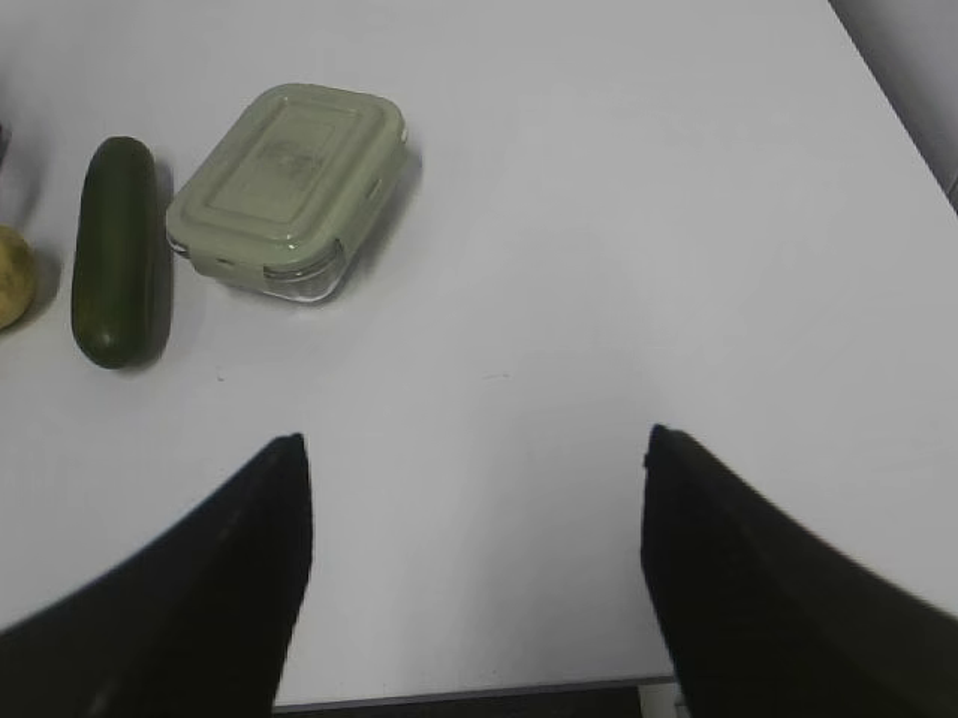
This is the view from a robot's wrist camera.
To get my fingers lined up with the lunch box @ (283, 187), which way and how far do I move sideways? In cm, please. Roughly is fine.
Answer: 10 centimetres to the left
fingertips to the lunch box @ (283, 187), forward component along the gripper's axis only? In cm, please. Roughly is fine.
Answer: around 30 centimetres
